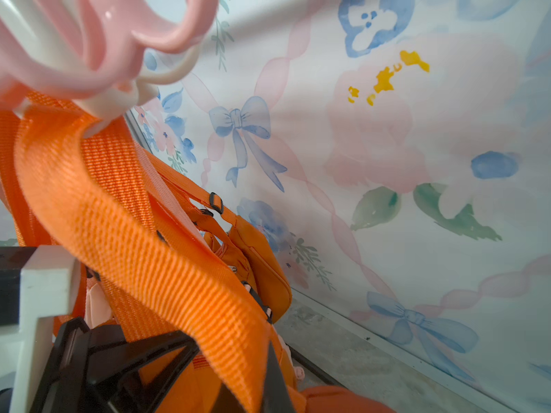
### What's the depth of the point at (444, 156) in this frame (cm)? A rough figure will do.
25 cm.

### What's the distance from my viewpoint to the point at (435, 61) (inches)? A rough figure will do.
8 in.

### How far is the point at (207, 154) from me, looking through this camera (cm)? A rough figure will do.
49 cm.

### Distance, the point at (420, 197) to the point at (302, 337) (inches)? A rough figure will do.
13 in.

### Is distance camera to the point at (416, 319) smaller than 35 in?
Yes.

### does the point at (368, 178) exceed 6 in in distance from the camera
Yes.

